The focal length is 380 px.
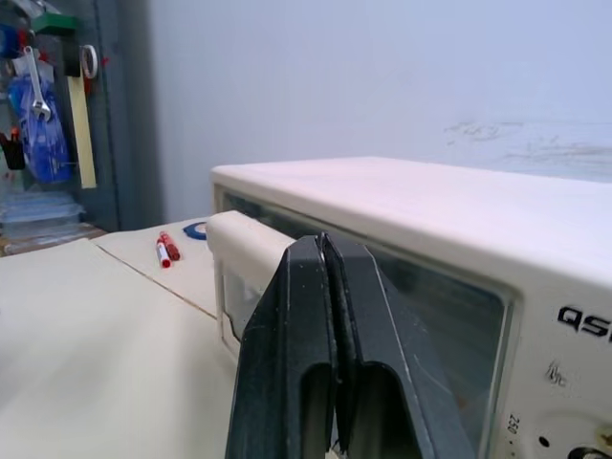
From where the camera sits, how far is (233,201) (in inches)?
12.75

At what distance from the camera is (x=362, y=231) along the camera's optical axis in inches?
7.98

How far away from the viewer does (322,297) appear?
0.069 m

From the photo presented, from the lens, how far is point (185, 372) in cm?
35.5

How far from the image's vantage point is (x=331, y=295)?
0.072m

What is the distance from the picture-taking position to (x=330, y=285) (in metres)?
0.074

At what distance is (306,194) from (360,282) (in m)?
0.170

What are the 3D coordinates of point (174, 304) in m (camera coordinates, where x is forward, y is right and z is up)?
(0.489, -0.165, -0.101)

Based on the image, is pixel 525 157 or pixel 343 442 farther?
pixel 525 157

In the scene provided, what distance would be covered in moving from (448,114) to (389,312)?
0.594m

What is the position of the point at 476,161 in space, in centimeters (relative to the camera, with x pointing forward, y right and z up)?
(58.0, 26.9, 10.1)

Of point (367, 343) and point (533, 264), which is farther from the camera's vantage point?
point (533, 264)

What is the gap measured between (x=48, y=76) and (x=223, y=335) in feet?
3.917

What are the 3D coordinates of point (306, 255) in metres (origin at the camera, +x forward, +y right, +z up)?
(0.081, 0.001, -0.006)

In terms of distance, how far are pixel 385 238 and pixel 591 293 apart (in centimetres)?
8.8

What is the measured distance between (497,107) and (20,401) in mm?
645

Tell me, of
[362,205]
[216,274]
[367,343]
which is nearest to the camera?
[367,343]

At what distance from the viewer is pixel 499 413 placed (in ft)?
0.517

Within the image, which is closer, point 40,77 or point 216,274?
point 216,274

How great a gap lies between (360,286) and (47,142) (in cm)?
136.1

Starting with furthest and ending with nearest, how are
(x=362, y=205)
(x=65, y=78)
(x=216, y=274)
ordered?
1. (x=65, y=78)
2. (x=216, y=274)
3. (x=362, y=205)

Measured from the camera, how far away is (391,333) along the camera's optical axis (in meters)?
0.062

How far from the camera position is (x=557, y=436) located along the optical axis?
14.1 centimetres
